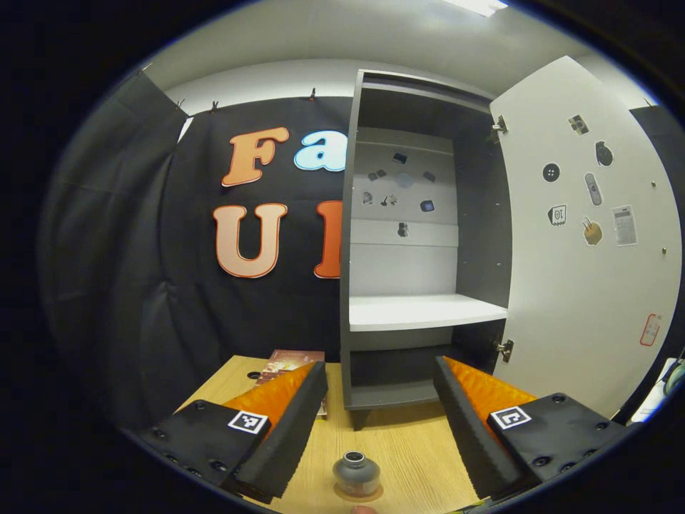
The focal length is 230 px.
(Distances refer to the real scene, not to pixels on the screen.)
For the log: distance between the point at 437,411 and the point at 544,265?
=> The straight-line distance between the point at 437,411 and the point at 544,265 is 0.498 meters.
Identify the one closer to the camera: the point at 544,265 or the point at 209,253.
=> Of the point at 544,265 and the point at 209,253, the shallower in depth is the point at 544,265.
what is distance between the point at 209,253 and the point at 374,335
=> Going straight from the point at 209,253 to the point at 374,335 covers 0.721 meters.
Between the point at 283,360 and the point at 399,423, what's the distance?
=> The segment joining the point at 283,360 and the point at 399,423 has a length of 0.387 meters.
